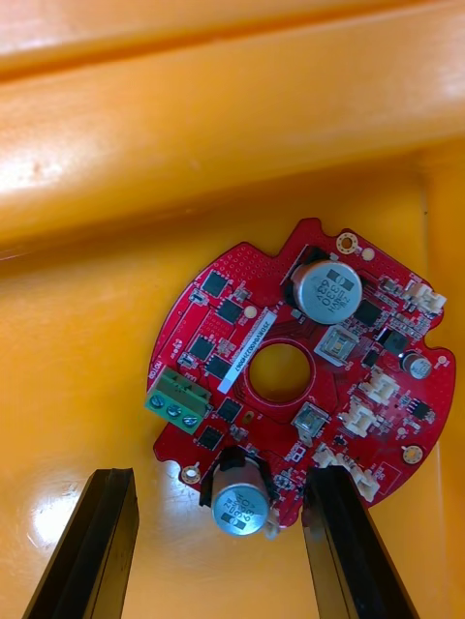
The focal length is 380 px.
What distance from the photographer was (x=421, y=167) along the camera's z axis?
0.112m

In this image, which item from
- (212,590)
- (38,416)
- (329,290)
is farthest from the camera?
(212,590)

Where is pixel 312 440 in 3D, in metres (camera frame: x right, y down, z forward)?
(0.027, 0.043, 0.116)

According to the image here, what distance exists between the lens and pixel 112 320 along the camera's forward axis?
111 millimetres

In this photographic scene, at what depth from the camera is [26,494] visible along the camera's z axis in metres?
0.120

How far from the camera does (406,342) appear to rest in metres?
0.111

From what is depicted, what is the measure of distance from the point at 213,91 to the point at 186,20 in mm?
18

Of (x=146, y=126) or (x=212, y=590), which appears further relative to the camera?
(x=212, y=590)

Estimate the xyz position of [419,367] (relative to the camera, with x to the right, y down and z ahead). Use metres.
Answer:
(0.057, 0.019, 0.109)

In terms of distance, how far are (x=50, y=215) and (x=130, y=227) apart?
21mm

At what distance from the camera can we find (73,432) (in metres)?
0.117

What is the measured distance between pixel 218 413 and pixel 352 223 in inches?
2.73

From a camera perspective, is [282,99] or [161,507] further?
[161,507]

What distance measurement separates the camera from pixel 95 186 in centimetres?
10.1

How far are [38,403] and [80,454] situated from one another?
0.021 m

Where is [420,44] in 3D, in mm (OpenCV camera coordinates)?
(55, -71, 104)

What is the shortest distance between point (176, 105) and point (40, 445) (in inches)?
4.22

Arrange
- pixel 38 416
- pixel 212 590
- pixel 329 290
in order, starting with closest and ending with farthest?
pixel 329 290
pixel 38 416
pixel 212 590

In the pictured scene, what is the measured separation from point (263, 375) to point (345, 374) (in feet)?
0.081

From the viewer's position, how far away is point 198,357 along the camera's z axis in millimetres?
112

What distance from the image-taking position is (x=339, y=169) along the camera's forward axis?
0.109m

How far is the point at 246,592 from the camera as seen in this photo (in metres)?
0.142

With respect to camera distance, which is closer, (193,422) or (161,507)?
(193,422)
